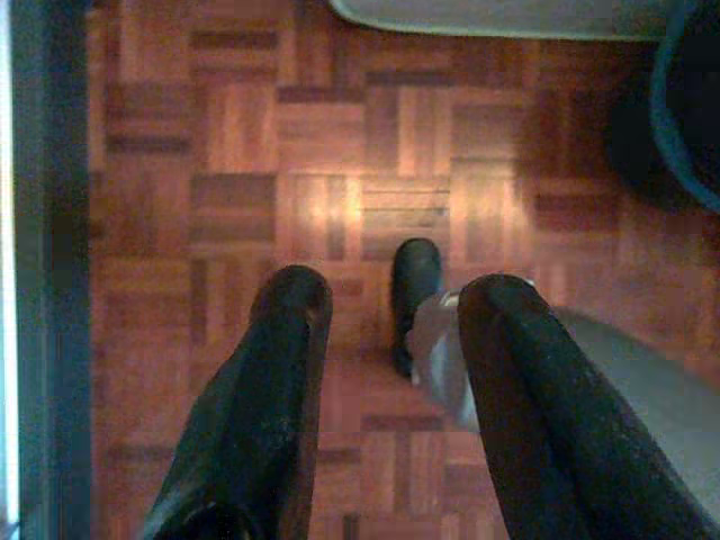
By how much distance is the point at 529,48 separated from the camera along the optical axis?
2.008 feet

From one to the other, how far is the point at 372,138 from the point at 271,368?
0.60 m

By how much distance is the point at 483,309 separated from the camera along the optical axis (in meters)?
0.09

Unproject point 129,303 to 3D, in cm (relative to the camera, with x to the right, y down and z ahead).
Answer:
(-32.6, 3.7, 64.1)

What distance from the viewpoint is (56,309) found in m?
0.59

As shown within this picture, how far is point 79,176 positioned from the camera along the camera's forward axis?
61.4 cm

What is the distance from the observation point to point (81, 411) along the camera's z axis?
626 millimetres

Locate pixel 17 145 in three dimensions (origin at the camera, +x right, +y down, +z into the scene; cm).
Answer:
(-40.6, -15.6, 53.3)

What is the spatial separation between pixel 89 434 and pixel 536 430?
2.416 feet

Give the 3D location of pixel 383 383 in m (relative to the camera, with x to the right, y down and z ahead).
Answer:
(0.030, 0.150, 0.643)

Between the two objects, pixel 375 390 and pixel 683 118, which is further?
pixel 375 390

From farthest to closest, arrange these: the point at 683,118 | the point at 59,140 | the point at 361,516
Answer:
the point at 361,516, the point at 59,140, the point at 683,118

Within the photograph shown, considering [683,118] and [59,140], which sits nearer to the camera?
[683,118]

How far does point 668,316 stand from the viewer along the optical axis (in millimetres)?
640

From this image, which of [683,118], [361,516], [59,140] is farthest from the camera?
[361,516]

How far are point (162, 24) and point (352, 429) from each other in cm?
62.2

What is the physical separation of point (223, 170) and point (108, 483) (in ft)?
1.56

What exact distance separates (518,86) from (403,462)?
55.0cm

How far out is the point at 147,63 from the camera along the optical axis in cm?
62.3

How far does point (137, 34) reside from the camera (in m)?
0.62

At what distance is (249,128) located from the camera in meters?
0.63

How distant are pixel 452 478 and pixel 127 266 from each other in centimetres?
55.0
